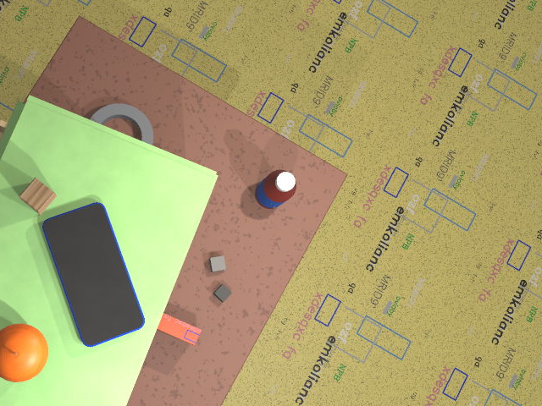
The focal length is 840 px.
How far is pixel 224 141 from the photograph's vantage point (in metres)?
1.469

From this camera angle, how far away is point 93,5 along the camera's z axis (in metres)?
2.110

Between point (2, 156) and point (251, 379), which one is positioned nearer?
point (2, 156)

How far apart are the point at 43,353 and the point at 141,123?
578 millimetres

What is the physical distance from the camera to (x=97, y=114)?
1.411m

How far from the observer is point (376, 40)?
223.4cm

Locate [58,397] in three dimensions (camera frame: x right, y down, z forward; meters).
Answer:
(-0.248, 0.226, 0.970)

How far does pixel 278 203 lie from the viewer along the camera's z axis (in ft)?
4.577

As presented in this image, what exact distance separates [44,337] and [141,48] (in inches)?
50.92

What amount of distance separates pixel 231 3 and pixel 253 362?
91.8 centimetres

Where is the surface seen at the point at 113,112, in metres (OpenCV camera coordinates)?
(-0.266, -0.154, 1.417)

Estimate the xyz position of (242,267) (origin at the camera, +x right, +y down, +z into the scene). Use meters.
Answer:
(-0.049, 0.112, 1.446)

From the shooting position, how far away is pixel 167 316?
1.331 metres

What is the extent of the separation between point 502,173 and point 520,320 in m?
0.388

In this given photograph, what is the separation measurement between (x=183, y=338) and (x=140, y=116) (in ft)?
1.262

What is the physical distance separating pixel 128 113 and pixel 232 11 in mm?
840

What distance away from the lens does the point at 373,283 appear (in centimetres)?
214.7

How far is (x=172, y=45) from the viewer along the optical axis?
2133 mm

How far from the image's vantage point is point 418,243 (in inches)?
85.91
